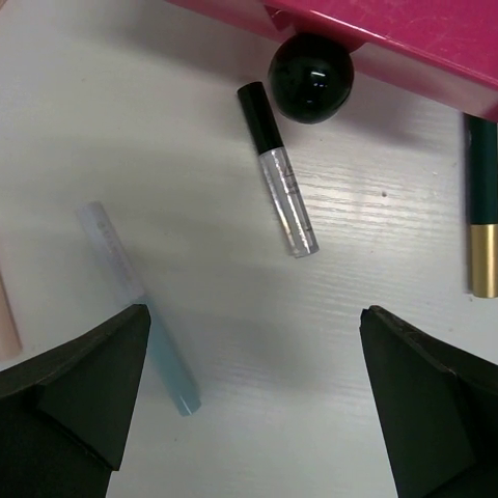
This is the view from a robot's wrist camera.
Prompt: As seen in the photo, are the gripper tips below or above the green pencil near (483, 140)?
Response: below

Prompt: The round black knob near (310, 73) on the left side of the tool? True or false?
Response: false

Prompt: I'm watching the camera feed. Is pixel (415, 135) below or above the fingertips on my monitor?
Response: above

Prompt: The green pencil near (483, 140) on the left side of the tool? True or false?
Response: false

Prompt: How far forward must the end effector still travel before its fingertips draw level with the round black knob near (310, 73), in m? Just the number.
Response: 0.052

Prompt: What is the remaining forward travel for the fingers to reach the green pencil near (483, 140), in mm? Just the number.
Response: 97

